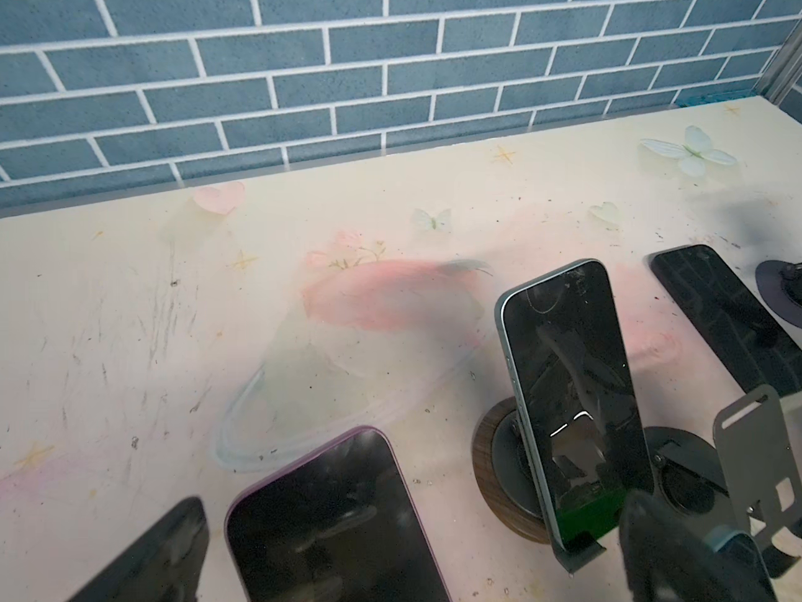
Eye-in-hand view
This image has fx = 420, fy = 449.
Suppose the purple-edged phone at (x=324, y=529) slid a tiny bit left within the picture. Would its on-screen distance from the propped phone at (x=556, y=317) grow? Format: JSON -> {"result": "yes"}
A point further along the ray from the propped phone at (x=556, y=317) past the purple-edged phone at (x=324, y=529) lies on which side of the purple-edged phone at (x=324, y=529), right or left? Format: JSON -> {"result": "left"}
